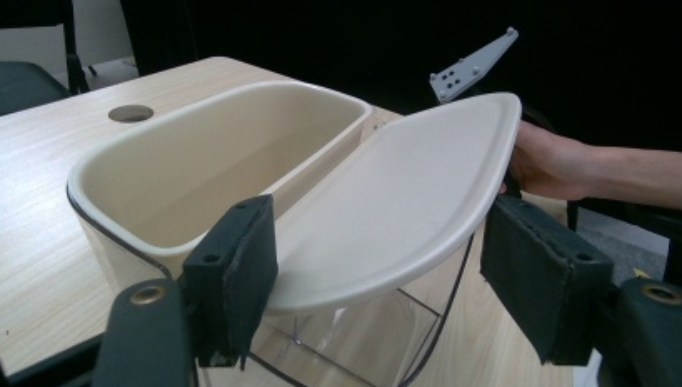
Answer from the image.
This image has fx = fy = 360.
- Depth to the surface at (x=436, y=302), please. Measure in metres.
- around 0.285 m
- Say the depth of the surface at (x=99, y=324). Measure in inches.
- around 9.2 in
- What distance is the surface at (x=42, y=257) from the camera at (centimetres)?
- around 26.8 cm
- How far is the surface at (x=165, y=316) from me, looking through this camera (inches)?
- around 2.4 in
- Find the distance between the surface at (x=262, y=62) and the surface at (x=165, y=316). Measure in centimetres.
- around 114.4 cm
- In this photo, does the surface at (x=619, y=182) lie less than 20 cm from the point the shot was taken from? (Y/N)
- N
